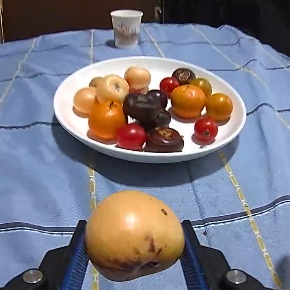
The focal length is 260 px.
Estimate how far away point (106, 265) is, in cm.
9.6
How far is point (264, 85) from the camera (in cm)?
42.1
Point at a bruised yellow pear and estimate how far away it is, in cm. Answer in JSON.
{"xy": [135, 235], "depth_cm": 9.3}
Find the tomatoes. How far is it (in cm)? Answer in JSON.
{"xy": [131, 136], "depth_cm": 27.6}
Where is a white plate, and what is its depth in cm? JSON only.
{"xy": [70, 124], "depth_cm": 29.8}
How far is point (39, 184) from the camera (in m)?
0.27
